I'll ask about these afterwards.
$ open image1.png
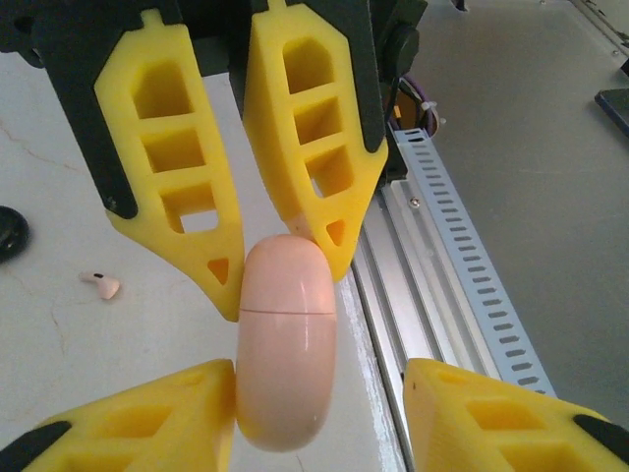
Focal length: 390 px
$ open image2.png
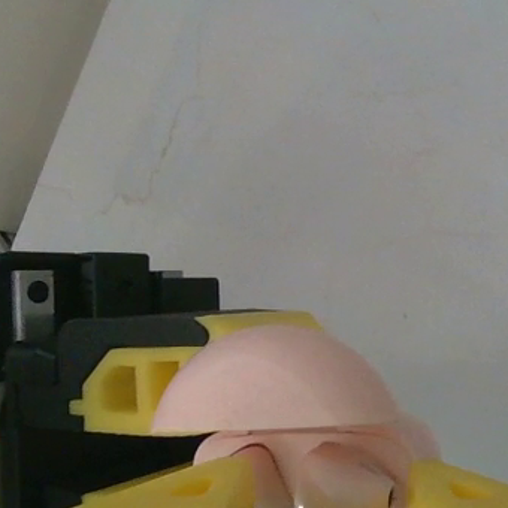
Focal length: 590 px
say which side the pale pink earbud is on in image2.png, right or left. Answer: Right.
